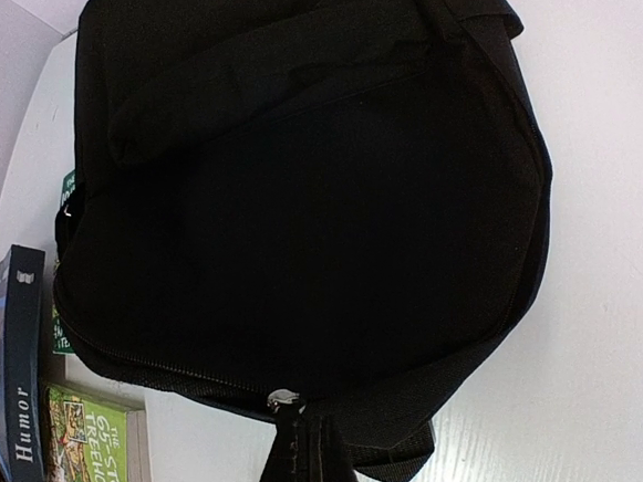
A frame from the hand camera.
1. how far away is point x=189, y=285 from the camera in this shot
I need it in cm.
21.2 centimeters
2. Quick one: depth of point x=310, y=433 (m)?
0.082 meters
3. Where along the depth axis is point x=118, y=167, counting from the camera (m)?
0.244 meters
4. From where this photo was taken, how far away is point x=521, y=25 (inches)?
8.2 inches
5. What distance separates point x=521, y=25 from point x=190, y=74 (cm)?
22.5 centimeters
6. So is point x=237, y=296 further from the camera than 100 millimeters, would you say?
yes
